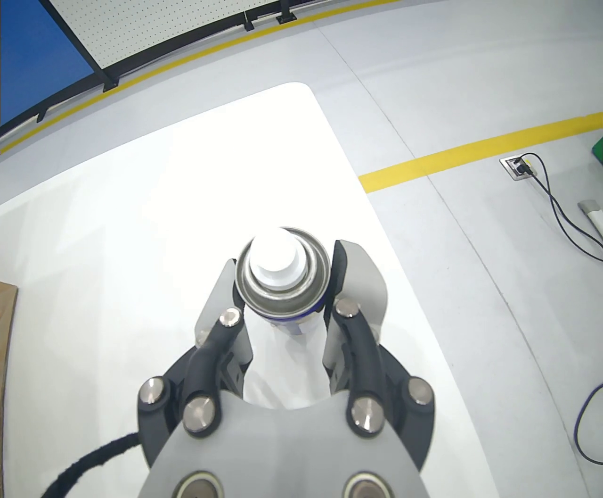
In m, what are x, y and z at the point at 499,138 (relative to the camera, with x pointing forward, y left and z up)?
(0.929, -0.927, 0.531)

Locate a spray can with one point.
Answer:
(283,278)

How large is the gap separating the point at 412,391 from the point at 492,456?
914mm

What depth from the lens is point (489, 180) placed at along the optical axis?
0.869m

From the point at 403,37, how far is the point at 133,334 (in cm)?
200.9

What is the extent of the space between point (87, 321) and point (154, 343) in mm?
84

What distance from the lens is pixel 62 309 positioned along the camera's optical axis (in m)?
0.236

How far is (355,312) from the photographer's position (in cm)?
8.4

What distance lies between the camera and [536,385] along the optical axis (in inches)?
24.52

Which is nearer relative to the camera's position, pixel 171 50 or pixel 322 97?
pixel 322 97

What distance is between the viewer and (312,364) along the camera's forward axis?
0.183m

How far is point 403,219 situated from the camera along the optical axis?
876 millimetres

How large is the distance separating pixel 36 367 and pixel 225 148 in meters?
0.304

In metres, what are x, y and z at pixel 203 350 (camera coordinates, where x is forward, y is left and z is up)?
(0.078, 0.030, -0.031)

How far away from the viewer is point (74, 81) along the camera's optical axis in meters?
1.613

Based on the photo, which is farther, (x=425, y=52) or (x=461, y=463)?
(x=425, y=52)

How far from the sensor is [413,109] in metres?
1.071

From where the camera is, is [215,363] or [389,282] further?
[389,282]
